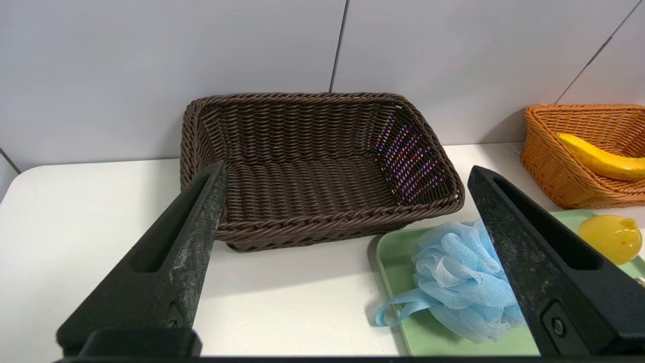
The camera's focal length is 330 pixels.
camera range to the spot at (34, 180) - 403 mm
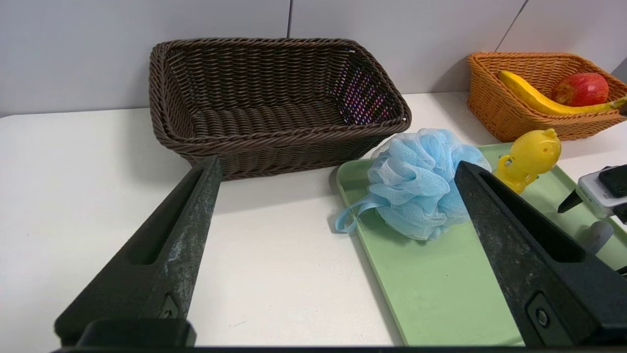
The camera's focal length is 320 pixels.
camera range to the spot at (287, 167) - 414 mm
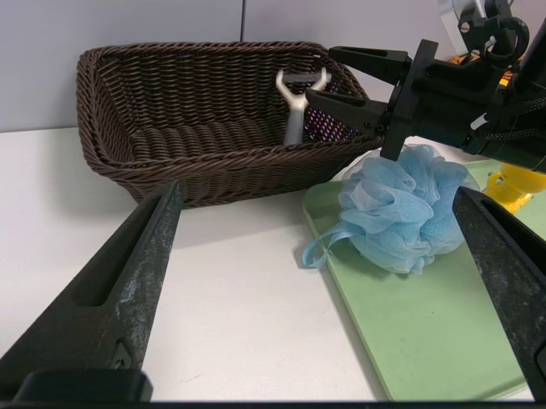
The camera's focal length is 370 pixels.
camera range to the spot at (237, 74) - 462 mm
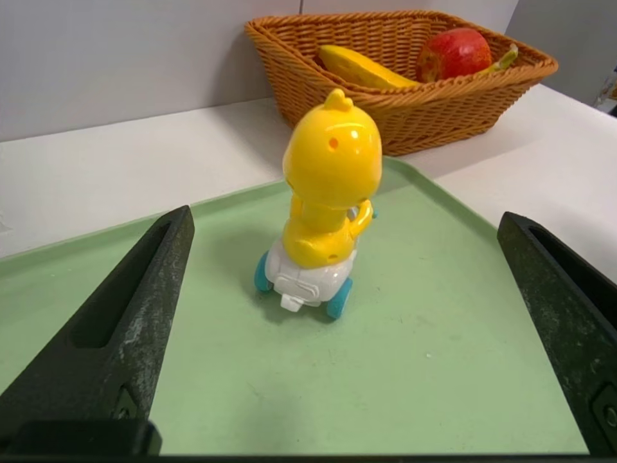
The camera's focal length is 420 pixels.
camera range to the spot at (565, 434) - 212 mm
